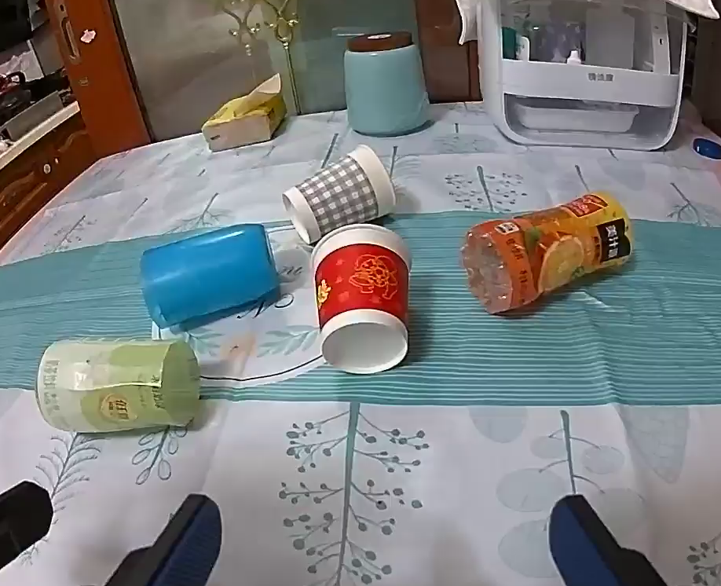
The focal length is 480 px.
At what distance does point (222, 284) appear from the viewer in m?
0.351

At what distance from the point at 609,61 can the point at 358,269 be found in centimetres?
45.5

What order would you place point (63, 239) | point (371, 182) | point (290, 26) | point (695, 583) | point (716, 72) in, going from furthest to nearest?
1. point (716, 72)
2. point (290, 26)
3. point (63, 239)
4. point (371, 182)
5. point (695, 583)

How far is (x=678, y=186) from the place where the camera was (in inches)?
18.19

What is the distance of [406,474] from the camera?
0.809ft

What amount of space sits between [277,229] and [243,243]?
4.61 inches

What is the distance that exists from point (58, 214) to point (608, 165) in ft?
2.575

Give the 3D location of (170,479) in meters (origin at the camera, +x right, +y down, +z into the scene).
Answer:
(-0.118, 0.109, 0.261)

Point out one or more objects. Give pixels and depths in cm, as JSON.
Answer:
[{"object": "green bottle", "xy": [117, 384], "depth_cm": 26.1}, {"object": "grey checked paper cup", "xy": [341, 194], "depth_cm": 40.9}, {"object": "blue plastic cup", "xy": [205, 282], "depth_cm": 34.7}, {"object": "orange juice bottle", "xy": [549, 253], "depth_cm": 30.3}, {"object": "red paper cup", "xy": [362, 304], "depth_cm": 27.9}]

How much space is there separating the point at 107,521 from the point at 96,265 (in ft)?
1.103

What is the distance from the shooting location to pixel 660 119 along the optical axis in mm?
510

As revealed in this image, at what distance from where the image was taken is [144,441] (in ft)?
0.947

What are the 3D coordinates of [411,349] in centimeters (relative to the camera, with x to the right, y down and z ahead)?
(3.4, 3.7, 31.8)

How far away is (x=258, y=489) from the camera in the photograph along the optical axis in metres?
0.251

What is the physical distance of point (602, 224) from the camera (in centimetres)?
31.7

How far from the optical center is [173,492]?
253 millimetres

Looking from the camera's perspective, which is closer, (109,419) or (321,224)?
(109,419)

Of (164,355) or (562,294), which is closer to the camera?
(164,355)
